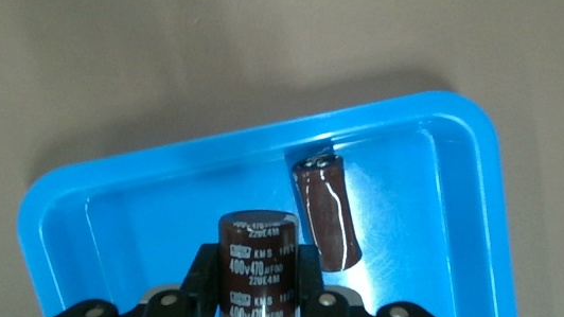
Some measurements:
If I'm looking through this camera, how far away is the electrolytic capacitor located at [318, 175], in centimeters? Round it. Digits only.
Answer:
22
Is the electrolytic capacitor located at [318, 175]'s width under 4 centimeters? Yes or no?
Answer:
Yes
